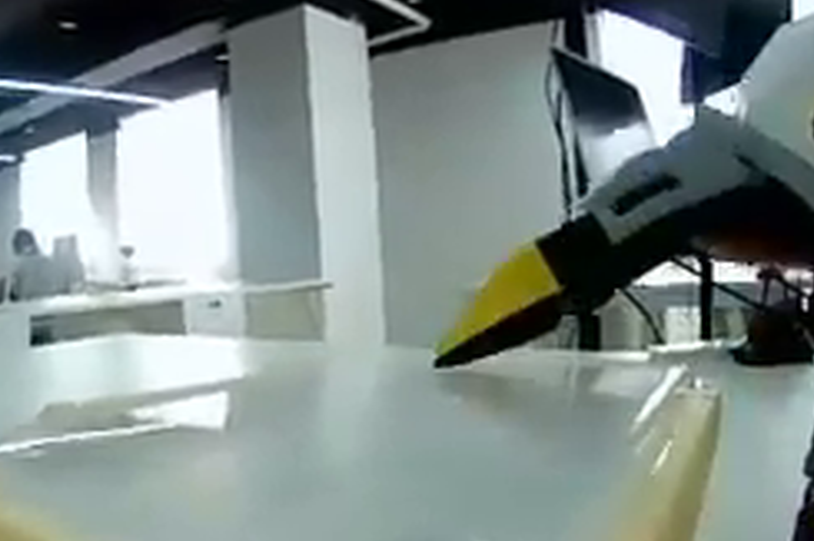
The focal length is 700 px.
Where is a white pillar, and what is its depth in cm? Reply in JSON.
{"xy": [300, 64], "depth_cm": 434.8}
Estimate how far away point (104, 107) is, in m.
5.453
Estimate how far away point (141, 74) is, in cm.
527.9
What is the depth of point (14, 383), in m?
0.752
